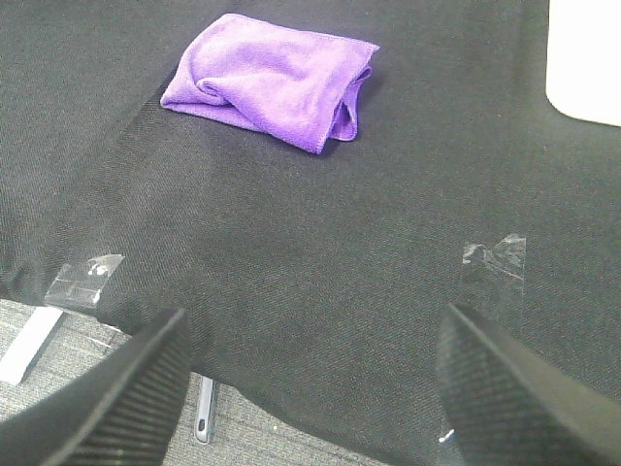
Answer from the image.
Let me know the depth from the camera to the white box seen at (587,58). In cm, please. 47.9 cm
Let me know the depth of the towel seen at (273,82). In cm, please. 46.8 cm
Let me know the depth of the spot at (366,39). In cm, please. 52.0 cm
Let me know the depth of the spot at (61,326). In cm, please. 104.1 cm
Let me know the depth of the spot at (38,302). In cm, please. 36.6 cm
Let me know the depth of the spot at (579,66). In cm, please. 47.4 cm
